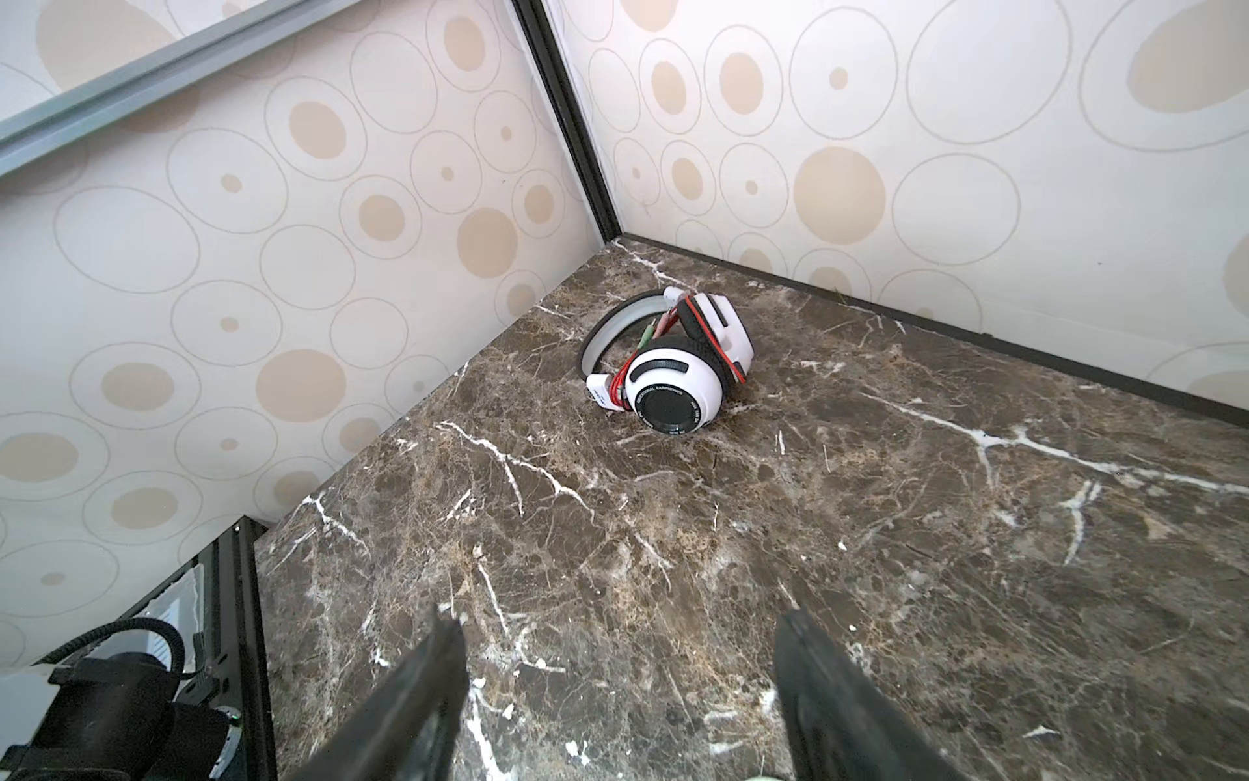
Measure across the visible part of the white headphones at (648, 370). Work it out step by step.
Real size ≈ 17.9 cm
Opposite edges: (593, 398), (742, 324)
Size in pixels = sqrt((742 - 593)^2 + (398 - 324)^2) = 166 px
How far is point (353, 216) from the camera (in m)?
0.589
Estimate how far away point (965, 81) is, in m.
0.344
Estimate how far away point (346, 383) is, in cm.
65.9
